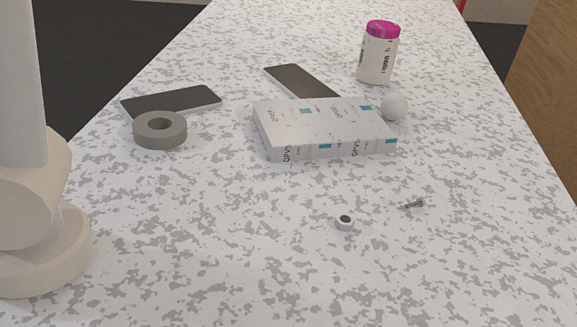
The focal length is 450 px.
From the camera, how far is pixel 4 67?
29.2cm

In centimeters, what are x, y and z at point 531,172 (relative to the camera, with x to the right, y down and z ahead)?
(34.1, 1.3, 63.2)

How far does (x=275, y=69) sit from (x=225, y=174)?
31.3 cm

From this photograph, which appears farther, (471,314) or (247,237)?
(247,237)

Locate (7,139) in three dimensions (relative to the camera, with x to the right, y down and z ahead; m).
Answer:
(-0.200, -0.017, 0.320)

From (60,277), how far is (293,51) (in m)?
0.648

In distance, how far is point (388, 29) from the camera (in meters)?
0.756

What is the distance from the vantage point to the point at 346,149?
60.9 cm

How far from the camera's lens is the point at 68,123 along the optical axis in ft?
6.942

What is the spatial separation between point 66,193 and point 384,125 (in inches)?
16.68

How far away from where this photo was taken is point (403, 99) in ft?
2.268

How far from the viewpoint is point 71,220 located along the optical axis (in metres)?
0.419

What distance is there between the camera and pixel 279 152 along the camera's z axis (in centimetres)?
58.1

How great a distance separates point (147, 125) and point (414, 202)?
359 mm

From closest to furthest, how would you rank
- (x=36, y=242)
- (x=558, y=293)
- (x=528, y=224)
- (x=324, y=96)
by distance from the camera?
(x=36, y=242) < (x=558, y=293) < (x=528, y=224) < (x=324, y=96)

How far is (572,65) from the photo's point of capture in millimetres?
1649

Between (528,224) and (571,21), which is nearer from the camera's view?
(528,224)
